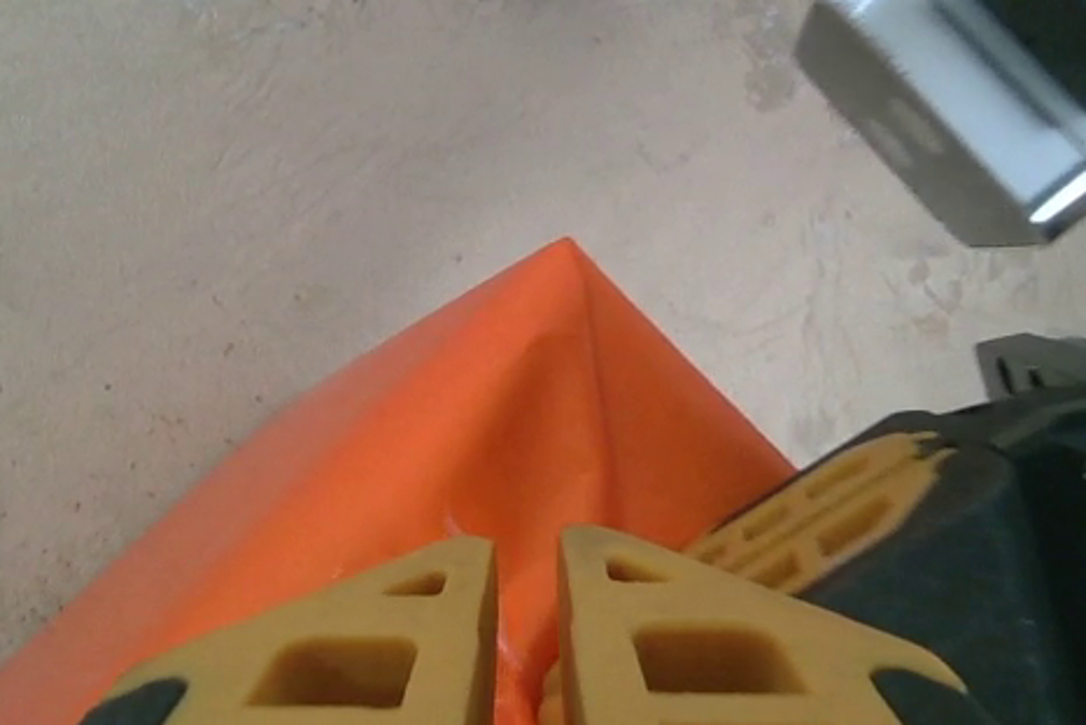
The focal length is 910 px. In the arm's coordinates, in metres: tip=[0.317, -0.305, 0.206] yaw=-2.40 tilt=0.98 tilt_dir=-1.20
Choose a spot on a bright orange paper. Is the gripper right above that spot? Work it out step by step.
Bright orange paper: at (530, 411)
Going straight down, the gripper lands at: (186, 614)
Gap right in the image ≈ 0.021 m
Gap up in the image ≈ 0.026 m
Image right, in the arm's axes = (cos(yaw), sin(yaw)) = (cos(-2.40), sin(-2.40)) = (-0.737, -0.675)
Image up, in the arm's axes = (-sin(yaw), cos(yaw)) = (0.675, -0.737)
Move = gap right × image right + gap up × image up = 0.021 × (-0.737, -0.675) + 0.026 × (0.675, -0.737) = (0.002, -0.033) m
New position = tip + move = (0.317, -0.305) + (0.002, -0.033) = (0.319, -0.338) m
Distance to move = √(0.002² + (-0.033)²) = 0.033 m
Lined up (within 0.02 m)? 0.033 ≥ 0.02, so no
